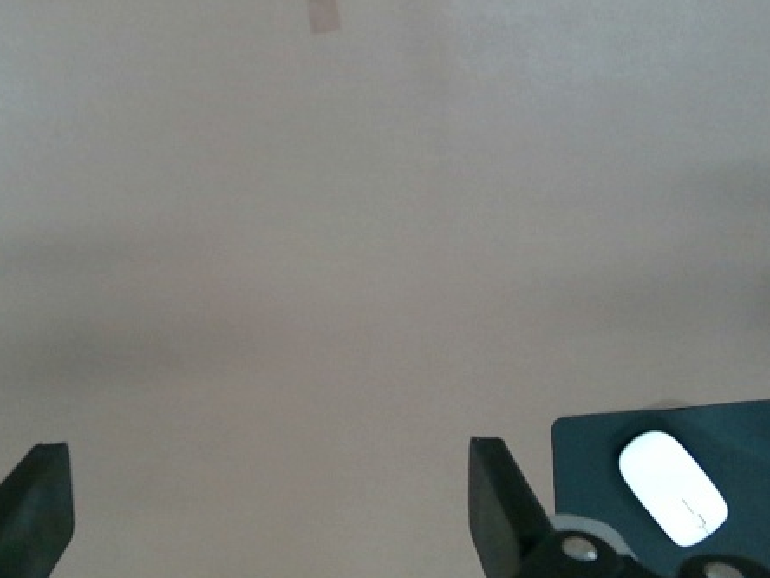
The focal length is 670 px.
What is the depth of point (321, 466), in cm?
58.2
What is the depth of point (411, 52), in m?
0.540
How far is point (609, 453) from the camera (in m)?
0.582
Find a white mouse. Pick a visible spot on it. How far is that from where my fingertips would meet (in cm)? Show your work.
Where the fingertips would meet: pixel (273, 452), depth ≈ 16.4 cm
White mouse: pixel (659, 469), depth ≈ 56.8 cm
Ahead = object depth - fingertip depth = 56.8 - 16.4 = 40.4 cm
Right of the fingertips ≈ 30.3 cm
Down from the fingertips ≈ 16.9 cm
Distance = sqrt(ahead^2 + right^2 + down^2) = sqrt(40.4^2 + 30.3^2 + 16.9^2) = 53.3 cm
